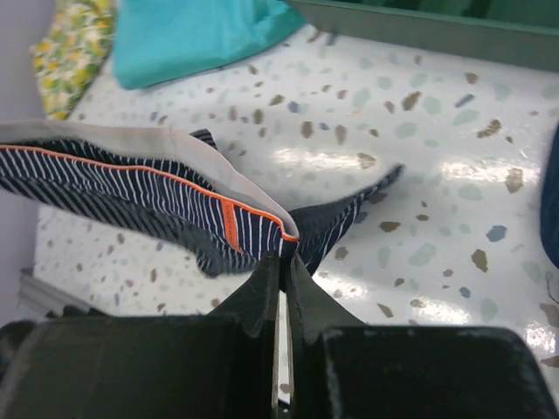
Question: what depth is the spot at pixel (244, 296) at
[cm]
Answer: The spot at pixel (244, 296) sits about 9.2 cm away.

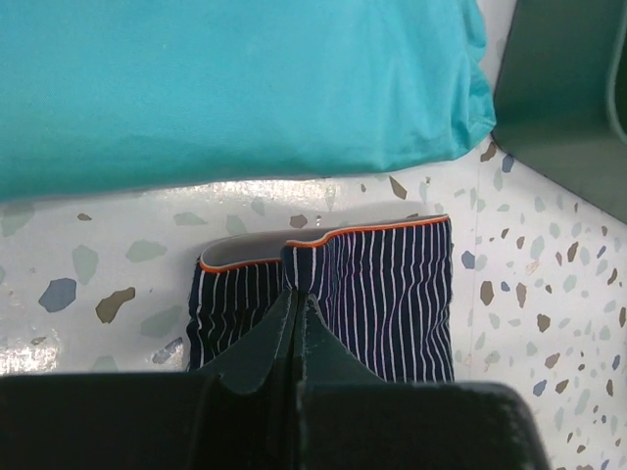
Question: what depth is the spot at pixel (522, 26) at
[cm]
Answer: The spot at pixel (522, 26) sits about 26.3 cm away.

